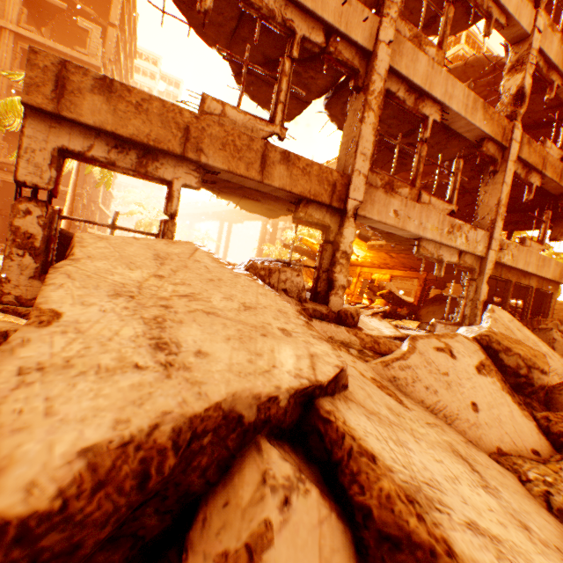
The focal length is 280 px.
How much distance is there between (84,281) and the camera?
6.79 ft

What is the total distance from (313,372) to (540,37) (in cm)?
1166

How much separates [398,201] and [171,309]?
553cm

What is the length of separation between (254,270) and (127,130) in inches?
106

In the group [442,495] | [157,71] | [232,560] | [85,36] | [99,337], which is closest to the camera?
[232,560]

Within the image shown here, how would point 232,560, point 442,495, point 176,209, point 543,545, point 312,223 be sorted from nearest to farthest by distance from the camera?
1. point 232,560
2. point 442,495
3. point 543,545
4. point 176,209
5. point 312,223

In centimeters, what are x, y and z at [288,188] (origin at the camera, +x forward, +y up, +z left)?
(490, 162, -13)

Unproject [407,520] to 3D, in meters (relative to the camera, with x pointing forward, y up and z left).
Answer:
(1.38, -1.17, -0.62)

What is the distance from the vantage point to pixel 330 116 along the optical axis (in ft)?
25.4

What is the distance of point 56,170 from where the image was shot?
11.8 feet

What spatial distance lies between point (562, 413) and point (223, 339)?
476cm

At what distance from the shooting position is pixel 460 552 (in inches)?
52.8

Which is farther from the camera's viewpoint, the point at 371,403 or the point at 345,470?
the point at 371,403

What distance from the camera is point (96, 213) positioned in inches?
1219

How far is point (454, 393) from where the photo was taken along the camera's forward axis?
3756 mm

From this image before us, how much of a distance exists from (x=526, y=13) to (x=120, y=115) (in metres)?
10.5

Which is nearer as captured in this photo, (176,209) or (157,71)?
(176,209)

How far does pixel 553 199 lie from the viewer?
1036 centimetres

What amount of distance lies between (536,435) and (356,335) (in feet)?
8.44

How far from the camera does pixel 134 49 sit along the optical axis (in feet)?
128

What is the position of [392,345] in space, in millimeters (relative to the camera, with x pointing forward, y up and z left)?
(5258, -1191, -2078)

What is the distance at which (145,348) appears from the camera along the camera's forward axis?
162 centimetres
